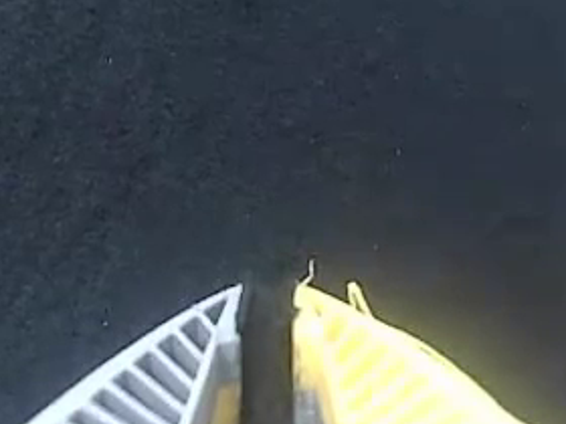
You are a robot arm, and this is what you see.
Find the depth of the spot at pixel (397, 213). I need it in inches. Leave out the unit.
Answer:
10.2
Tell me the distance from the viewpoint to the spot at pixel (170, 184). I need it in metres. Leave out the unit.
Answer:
0.254
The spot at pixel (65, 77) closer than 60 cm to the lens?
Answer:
yes
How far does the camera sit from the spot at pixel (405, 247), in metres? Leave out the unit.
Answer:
0.254
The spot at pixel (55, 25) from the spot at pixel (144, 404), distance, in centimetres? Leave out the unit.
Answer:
20.1
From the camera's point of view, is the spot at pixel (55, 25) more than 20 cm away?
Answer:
yes
